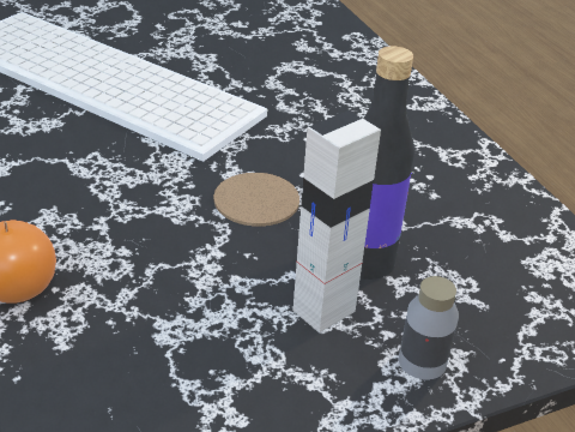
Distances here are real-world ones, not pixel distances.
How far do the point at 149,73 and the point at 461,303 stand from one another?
0.529 m

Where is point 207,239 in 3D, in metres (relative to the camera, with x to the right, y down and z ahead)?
(-0.082, 0.024, 0.892)

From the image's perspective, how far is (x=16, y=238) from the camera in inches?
30.27

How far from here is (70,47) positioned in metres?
1.173

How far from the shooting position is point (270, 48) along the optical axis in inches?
48.84

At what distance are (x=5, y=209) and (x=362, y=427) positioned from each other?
45.1 centimetres

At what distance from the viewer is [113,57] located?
1159mm

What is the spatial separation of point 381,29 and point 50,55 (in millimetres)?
1905

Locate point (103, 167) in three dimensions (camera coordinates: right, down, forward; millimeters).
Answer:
(-209, -55, 984)

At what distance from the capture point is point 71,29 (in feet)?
4.113

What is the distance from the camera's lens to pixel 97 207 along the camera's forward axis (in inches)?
36.42

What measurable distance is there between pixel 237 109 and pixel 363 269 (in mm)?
317

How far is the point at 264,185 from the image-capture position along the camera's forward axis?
3.169 ft

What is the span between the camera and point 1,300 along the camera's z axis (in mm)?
779

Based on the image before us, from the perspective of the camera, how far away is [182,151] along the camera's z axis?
101.3cm

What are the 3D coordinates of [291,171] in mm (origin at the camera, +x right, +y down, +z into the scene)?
(5, -52, 999)
